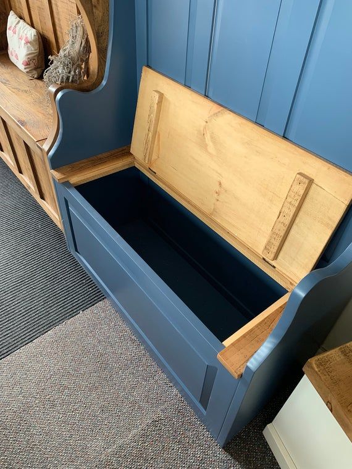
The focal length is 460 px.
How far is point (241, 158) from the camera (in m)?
1.563
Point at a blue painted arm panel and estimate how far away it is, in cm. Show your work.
Pixel: (292, 337)
Edges: (218, 439), (351, 243)
Apparent size = √((351 - 218)² + (439 - 243)²) = 237 px
Physical size ≈ 68.2 cm
Distance from the camera = focal length · physical size / apparent size = 460 · 68.2 / 237 = 132.4 cm
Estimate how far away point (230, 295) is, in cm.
191.4
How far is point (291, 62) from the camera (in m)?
1.338
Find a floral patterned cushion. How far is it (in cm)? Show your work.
Pixel: (25, 46)
Edges: (11, 11), (37, 78)
Apparent size = √((37 - 11)² + (78 - 11)²) = 72 px
Physical size ≈ 37.0 cm
Distance from the camera = focal length · physical size / apparent size = 460 · 37.0 / 72 = 236.4 cm
